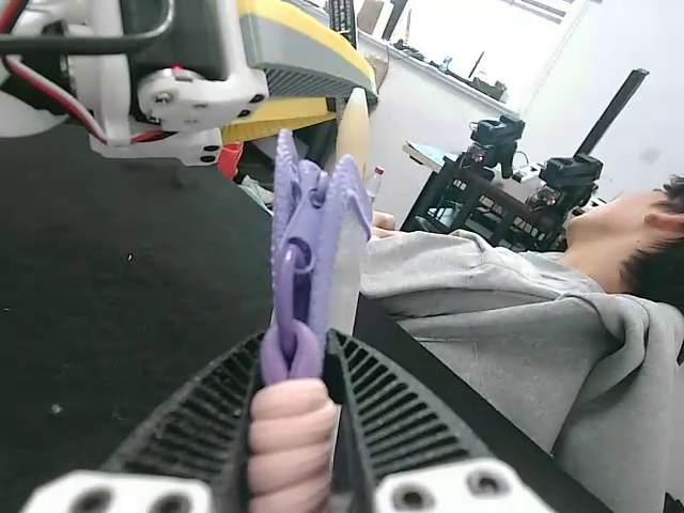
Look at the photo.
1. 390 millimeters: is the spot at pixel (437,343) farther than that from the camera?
yes
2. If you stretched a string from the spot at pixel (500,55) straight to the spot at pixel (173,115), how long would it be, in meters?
2.059 meters
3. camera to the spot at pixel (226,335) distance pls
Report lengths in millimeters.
450 millimeters
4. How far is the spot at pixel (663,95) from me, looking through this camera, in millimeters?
1598 millimeters
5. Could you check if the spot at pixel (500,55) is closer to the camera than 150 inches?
yes
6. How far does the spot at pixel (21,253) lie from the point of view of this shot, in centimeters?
42.8 centimeters
